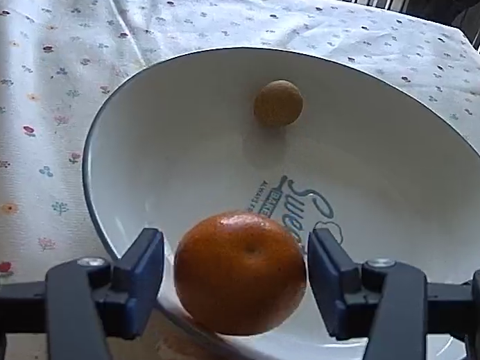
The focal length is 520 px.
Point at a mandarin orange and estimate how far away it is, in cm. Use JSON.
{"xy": [241, 272], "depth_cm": 12.6}
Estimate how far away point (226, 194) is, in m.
0.251
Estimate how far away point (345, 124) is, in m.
0.296
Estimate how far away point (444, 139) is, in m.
0.281
